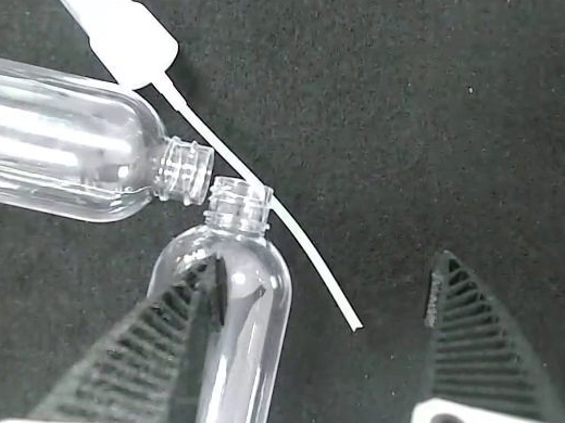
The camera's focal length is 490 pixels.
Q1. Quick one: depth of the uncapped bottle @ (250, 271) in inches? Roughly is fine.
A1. 5 inches or so.

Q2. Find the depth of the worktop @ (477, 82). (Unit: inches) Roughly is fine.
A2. 7 inches.

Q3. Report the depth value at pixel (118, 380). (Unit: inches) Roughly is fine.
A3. Close to 3 inches.

